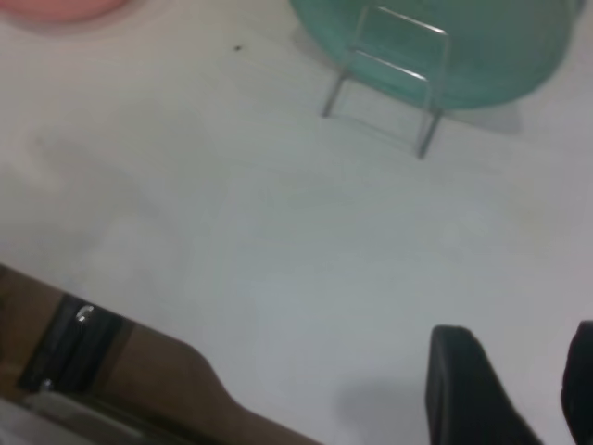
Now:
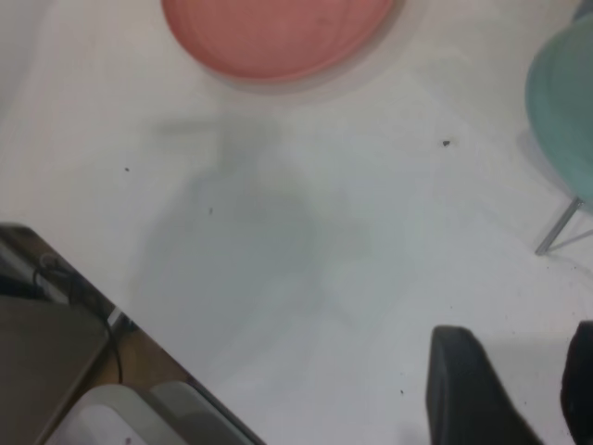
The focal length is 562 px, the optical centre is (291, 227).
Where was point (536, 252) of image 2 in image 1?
[321, 115]
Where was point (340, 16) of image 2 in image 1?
out of view
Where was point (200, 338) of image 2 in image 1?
[52, 254]
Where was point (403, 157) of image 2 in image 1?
[205, 64]
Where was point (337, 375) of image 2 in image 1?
[187, 249]
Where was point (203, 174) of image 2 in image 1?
[24, 111]
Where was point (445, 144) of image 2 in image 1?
[235, 49]
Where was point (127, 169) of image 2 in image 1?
out of view
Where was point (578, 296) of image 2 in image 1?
[358, 140]
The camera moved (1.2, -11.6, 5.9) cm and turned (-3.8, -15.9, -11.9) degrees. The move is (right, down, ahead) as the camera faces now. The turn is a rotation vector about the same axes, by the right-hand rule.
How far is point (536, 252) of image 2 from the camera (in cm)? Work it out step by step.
Match in image 1: (321, 115)
Lens distortion: small
Corrected for the turn = (321, 115) rotated by (3.8, 15.9, 11.9) degrees = (514, 94)
Parallax in y = 94 - 252 = -158 px
Pixels from centre = 94 - 227 = -133 px
Depth = (focal length · move down - pixels from centre · move ahead) / parallax = (562 · (-11.6) - (-133) · 5.9) / (-158) = (-6519.2 - (-784.7)) / (-158) = -5734.5 / (-158) = 36.3 cm
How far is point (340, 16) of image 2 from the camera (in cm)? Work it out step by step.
Match in image 1: out of view, so can't triangulate
Estimated depth ≈ 44.0 cm
